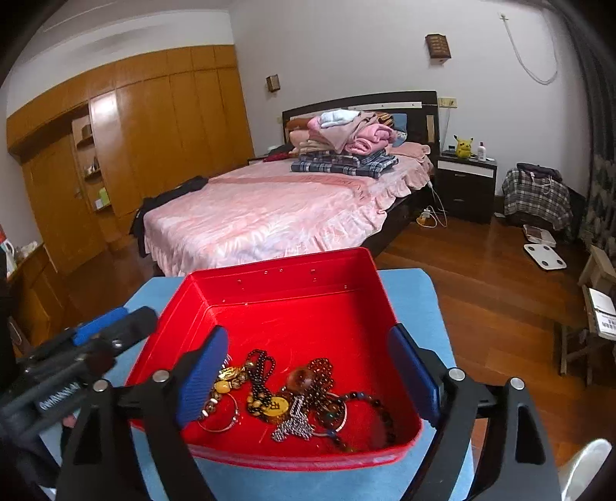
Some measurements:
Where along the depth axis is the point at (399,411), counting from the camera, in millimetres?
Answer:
156 millimetres.
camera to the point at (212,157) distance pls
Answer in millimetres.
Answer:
2964 millimetres.
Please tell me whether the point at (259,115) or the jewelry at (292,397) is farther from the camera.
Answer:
The point at (259,115).
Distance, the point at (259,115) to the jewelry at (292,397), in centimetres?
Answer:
366.2 centimetres.
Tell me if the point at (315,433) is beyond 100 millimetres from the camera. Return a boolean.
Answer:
True
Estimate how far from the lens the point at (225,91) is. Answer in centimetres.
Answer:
270.6 centimetres.
